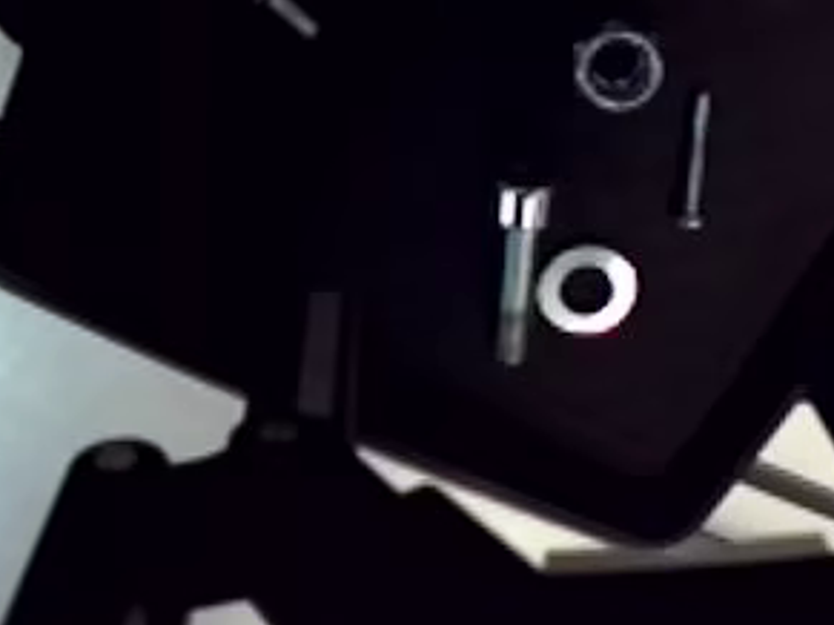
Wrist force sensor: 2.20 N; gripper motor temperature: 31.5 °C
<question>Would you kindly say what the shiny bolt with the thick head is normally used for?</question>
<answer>It is normally used to fasten parts together.</answer>
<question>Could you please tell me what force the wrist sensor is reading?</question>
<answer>2.20 N</answer>
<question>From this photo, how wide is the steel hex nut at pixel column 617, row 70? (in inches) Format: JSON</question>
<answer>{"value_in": 0.8}</answer>
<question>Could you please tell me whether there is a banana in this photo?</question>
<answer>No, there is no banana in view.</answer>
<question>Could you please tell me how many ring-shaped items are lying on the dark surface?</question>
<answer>Two ring-shaped items</answer>
